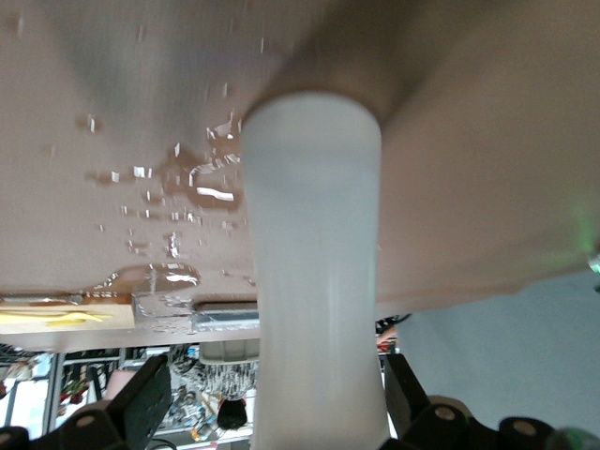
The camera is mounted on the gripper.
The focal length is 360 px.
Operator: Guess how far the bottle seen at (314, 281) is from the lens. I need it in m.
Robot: 0.151 metres or so.
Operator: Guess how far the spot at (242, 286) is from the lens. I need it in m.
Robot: 0.550 metres or so.
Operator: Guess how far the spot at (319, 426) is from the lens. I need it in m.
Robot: 0.140 metres or so.
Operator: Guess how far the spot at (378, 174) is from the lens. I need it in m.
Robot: 0.177 metres or so.
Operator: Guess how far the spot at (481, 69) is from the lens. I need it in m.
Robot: 0.151 metres or so.
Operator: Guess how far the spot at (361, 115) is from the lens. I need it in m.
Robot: 0.166 metres or so.
